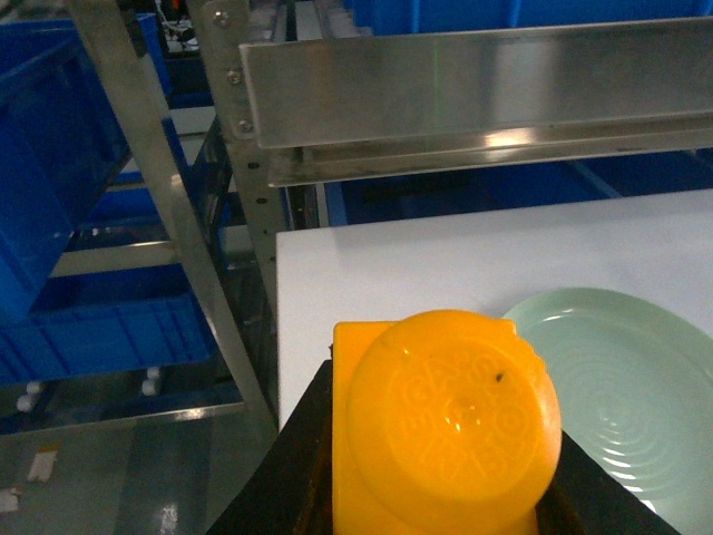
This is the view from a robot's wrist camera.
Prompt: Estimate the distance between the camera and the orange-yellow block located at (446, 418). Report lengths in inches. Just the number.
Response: 2.5

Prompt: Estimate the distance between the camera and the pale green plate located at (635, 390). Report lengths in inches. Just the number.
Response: 12.4

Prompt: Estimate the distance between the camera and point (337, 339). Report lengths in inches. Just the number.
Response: 3.3

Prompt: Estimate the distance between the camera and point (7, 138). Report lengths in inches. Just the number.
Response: 16.7

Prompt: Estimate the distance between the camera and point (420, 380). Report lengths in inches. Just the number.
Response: 2.5

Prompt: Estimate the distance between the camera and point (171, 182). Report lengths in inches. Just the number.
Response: 17.9

